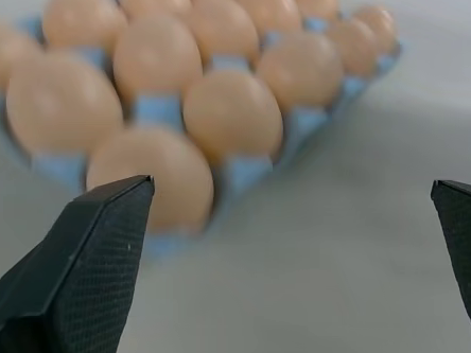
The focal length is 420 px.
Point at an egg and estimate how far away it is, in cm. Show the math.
Location: (156, 152)
Opposite edges: (105, 141), (209, 212)
Size in the image = √((209 - 105)² + (212 - 141)²) = 126 px
True size ≈ 4.3 cm
Depth = focal length · true size / size in the image = 420 · 4.3 / 126 = 14.3 cm
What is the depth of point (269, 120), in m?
0.17
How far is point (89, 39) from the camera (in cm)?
18.8
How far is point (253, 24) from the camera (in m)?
0.22
